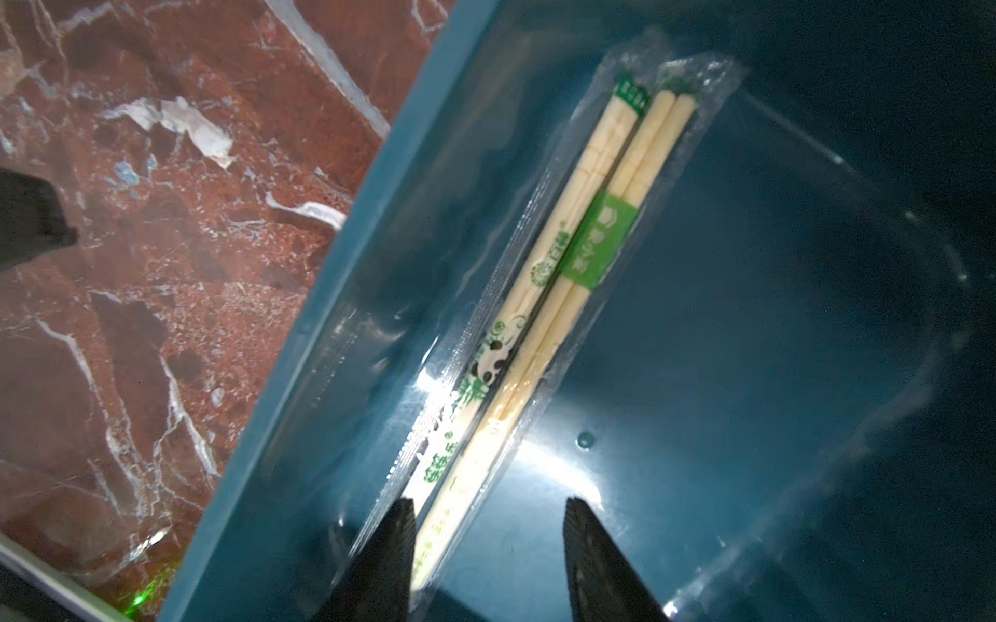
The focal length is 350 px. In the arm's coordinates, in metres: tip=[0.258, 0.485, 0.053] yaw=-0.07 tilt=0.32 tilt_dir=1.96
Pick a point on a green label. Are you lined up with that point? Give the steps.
Green label: pixel (610, 216)
Where the gripper would land: (501, 449)
Offset right in the picture ~ 0.032 m
Offset up in the picture ~ 0.074 m
Picture right, in the arm's axes = (cos(yaw), sin(yaw)) = (cos(-0.07), sin(-0.07)) = (0.998, -0.070)
Picture up, in the arm's axes = (-sin(yaw), cos(yaw)) = (0.070, 0.998)
Move = offset right * picture right + offset up * picture up = 0.032 * (0.998, -0.070) + 0.074 * (0.070, 0.998) = (0.037, 0.072) m
Target = tip + move = (0.258, 0.485) + (0.037, 0.072) = (0.295, 0.557) m
Length of the move = sqrt(0.037**2 + 0.072**2) = 0.081 m
Lined up (within 0.02 m)? 0.081 >= 0.02, so no
